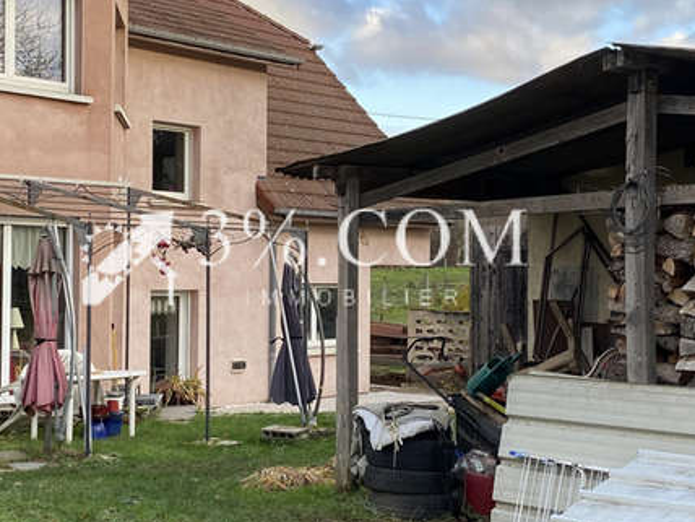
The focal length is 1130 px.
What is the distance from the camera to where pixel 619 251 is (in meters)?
8.86

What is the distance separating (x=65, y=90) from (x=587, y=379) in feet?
28.8

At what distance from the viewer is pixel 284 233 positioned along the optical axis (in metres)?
14.3

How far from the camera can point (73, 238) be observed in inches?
509

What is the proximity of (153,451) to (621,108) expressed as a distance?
682cm

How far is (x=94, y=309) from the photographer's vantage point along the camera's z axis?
14.8 metres

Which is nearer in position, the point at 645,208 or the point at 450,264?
the point at 645,208

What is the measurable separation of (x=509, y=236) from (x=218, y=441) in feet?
13.9

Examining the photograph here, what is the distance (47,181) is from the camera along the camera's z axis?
42.2 feet

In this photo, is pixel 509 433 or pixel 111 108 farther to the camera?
pixel 111 108

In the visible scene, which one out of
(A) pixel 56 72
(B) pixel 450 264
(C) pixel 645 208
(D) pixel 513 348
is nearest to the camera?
(C) pixel 645 208

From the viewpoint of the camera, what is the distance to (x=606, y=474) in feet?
23.9

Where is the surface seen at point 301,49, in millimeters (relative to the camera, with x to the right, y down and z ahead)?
(-885, -3990, 21351)

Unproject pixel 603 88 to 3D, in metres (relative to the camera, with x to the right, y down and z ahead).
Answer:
(1.79, -1.21, 7.98)

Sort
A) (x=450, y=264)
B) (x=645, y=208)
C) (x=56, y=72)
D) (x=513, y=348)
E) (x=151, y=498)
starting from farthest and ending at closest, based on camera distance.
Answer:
1. (x=450, y=264)
2. (x=56, y=72)
3. (x=513, y=348)
4. (x=151, y=498)
5. (x=645, y=208)

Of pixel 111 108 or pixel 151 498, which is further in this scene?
pixel 111 108

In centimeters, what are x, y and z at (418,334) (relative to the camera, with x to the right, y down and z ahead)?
(156, 163, 2513)

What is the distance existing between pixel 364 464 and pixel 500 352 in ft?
8.88

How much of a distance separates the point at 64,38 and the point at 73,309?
12.4ft

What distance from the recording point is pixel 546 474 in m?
7.54

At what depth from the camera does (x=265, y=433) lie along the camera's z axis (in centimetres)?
1332

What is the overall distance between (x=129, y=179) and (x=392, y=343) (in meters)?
11.3

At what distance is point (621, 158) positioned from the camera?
1008cm
